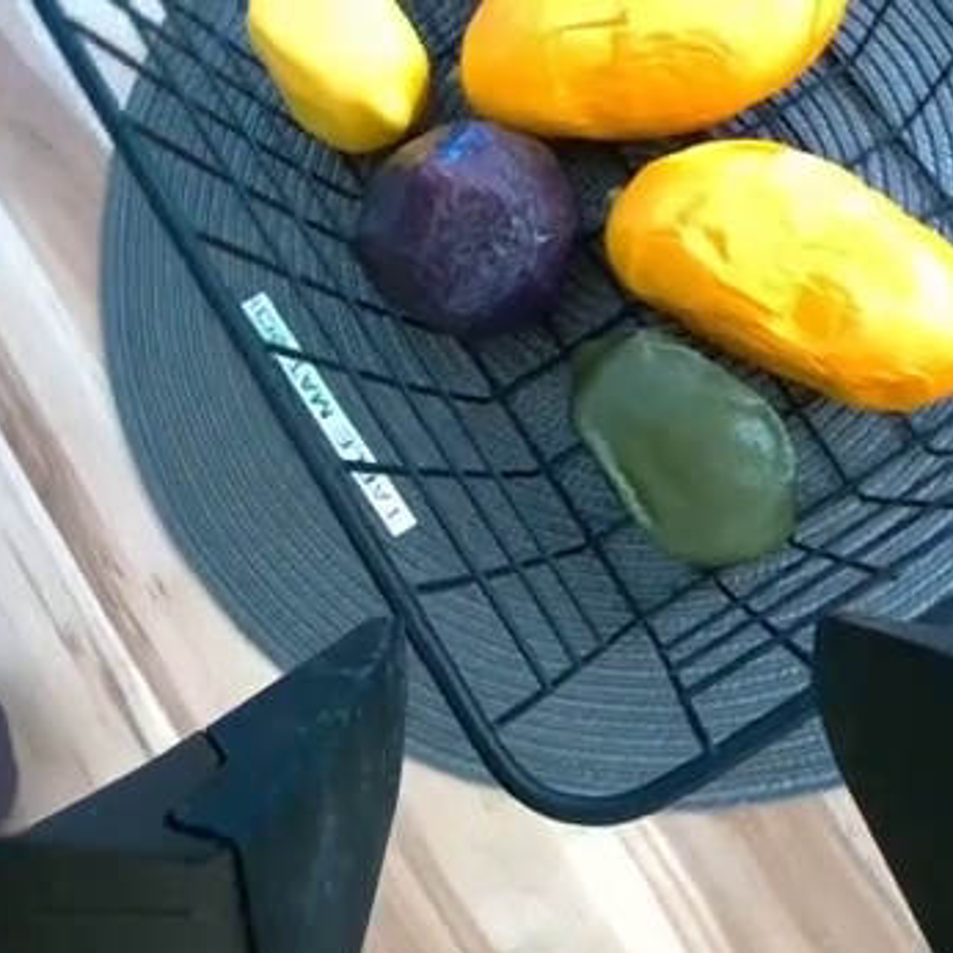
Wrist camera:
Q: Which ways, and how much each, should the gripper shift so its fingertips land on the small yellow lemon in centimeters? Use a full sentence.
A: Expressed in the hand's own frame, the displacement to the small yellow lemon is 6.9 cm left, 8.5 cm up and 20.3 cm forward.
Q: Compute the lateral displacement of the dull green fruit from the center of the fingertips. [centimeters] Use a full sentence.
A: The horizontal offset in the image from the tool tip to the dull green fruit is 3.1 cm right.
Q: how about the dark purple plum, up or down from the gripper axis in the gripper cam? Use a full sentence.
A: Pointing the TCP at the dark purple plum means moving it in the image up.
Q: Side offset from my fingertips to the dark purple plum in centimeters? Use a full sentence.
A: The left/right gap between the gripper fingers and the dark purple plum measures 2.9 cm left.
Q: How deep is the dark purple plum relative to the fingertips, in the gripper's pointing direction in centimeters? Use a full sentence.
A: Along the gripper's pointing direction, the dark purple plum lies ahead of the fingertips by 16.4 cm.
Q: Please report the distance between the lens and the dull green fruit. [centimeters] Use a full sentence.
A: The z-distance from the camera to the dull green fruit is 24.3 cm.
